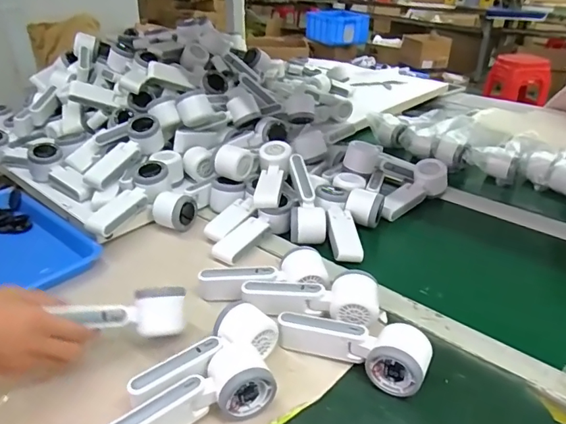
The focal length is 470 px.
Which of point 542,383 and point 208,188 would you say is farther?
point 208,188

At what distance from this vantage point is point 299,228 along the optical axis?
2.378 feet

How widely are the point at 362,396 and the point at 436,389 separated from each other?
0.258 feet

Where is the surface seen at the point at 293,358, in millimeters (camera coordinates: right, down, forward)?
(13, 169, 545)

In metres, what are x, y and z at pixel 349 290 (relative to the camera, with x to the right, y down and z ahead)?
(0.081, 0.096, 0.581)

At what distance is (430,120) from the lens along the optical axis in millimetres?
1102

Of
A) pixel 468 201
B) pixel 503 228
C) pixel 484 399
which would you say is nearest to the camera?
pixel 484 399

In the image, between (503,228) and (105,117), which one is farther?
(503,228)

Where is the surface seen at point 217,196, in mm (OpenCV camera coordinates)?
(-115, -27, 831)

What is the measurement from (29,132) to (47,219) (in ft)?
0.962

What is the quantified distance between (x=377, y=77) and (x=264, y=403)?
4.063 ft

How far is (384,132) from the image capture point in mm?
1106

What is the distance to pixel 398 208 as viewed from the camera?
816 mm

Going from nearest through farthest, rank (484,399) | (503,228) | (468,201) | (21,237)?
(484,399) → (21,237) → (468,201) → (503,228)

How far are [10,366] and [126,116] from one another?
577 millimetres

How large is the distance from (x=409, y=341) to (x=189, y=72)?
78.3 centimetres

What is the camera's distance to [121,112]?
0.933 metres

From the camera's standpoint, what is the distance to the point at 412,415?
477 mm

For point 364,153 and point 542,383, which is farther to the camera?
point 364,153

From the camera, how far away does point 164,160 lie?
0.858 meters

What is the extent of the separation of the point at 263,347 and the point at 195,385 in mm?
91

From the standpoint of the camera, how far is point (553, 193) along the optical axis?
91.5cm

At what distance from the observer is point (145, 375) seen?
0.466 meters
